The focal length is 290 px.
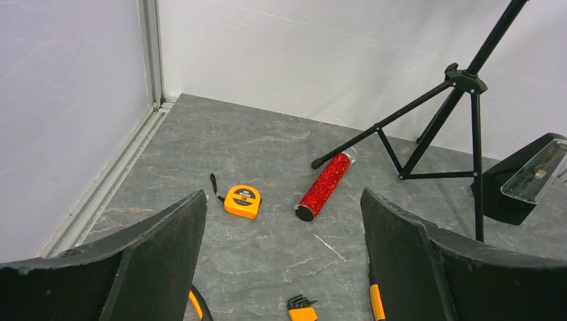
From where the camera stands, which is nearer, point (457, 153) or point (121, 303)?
point (121, 303)

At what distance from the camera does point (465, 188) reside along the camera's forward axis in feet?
2.31

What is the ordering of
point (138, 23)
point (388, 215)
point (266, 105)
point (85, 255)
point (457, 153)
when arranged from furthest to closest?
point (457, 153) > point (266, 105) > point (138, 23) > point (388, 215) > point (85, 255)

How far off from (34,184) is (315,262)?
42.2 centimetres

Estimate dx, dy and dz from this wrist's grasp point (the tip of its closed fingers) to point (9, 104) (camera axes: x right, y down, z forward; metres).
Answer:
(-0.324, -0.085, 0.186)

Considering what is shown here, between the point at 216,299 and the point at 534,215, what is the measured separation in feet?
2.45

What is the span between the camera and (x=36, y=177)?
15.65 inches

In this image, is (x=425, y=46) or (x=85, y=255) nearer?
(x=85, y=255)

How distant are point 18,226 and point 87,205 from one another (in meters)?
0.11

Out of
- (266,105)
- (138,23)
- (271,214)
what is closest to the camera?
(271,214)

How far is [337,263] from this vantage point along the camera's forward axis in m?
0.47

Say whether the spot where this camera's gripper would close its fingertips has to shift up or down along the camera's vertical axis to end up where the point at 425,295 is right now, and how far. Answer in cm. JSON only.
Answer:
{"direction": "down", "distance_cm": 2.0}

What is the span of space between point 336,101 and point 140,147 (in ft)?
1.55

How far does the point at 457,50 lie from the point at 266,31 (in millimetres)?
435

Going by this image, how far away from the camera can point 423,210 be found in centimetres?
61.0

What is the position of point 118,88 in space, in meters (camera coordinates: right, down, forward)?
(-0.337, -0.145, 0.568)

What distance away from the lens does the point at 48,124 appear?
0.40 m

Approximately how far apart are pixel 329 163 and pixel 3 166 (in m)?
0.51

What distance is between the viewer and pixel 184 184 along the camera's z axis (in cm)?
52.7

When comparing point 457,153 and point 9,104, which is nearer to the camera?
point 9,104

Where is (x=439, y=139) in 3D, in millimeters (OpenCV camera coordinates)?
(427, -64, 813)

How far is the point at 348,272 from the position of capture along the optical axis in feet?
1.53

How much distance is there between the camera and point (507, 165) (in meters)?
0.62

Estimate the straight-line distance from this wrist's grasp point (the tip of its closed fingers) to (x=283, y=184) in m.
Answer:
0.43

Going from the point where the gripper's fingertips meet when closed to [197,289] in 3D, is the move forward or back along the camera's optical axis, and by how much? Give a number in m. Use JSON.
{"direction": "forward", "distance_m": 0.236}

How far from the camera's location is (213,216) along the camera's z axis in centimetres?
49.0

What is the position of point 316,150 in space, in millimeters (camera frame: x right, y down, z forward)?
(67, -28, 687)
